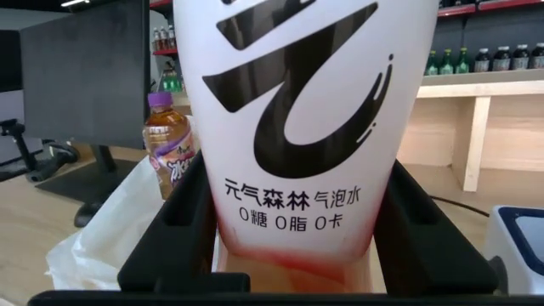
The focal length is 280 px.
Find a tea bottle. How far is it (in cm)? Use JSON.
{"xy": [167, 139], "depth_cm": 35.8}
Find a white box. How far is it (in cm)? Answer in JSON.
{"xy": [518, 246], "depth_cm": 25.6}
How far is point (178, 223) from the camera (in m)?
0.084
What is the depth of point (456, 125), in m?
0.501
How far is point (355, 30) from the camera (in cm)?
5.4
